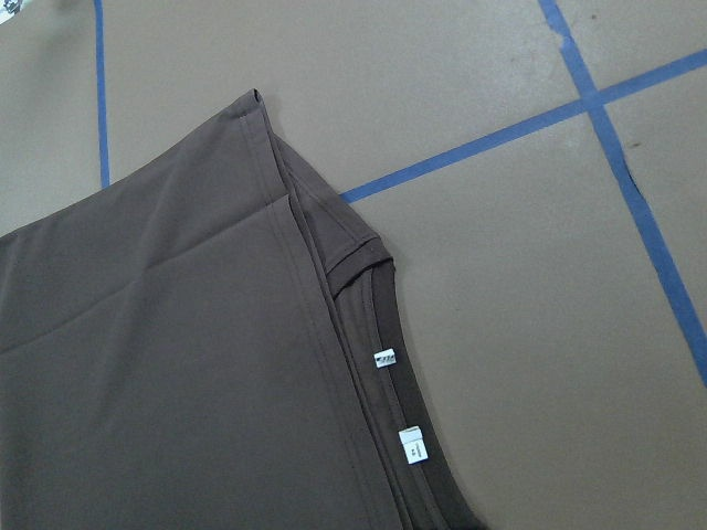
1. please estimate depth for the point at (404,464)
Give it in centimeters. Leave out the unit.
30.3
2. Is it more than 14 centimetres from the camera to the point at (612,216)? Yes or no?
Yes.
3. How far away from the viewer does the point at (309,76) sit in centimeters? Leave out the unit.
41.2
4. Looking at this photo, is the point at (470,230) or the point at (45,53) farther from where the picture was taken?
point at (45,53)
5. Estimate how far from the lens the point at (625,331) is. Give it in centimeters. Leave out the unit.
27.6
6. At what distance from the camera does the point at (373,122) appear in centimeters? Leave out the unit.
37.6
